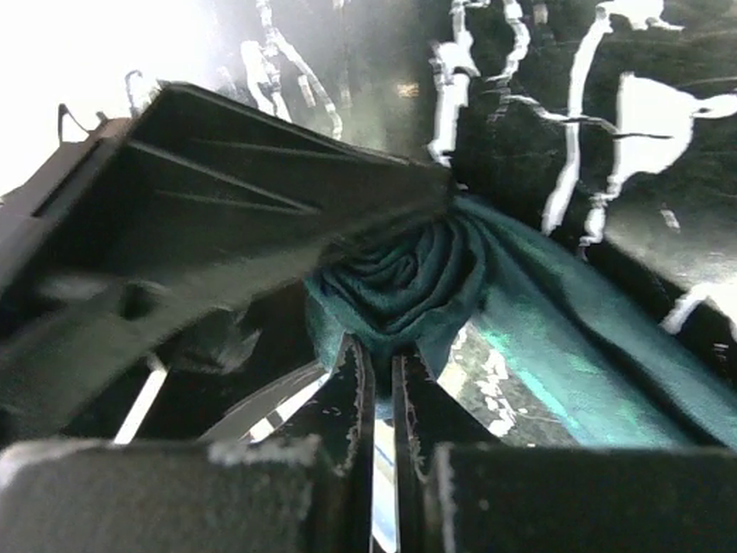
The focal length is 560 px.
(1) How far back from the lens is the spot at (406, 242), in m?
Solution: Approximately 0.145 m.
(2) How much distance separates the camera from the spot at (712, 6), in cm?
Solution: Maybe 7.4 cm.
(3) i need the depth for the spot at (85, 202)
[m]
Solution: Looks like 0.126 m.
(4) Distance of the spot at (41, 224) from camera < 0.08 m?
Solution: no
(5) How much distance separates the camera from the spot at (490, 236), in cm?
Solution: The camera is 13.9 cm from the spot at (490, 236).
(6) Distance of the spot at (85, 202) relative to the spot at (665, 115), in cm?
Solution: About 11.9 cm.
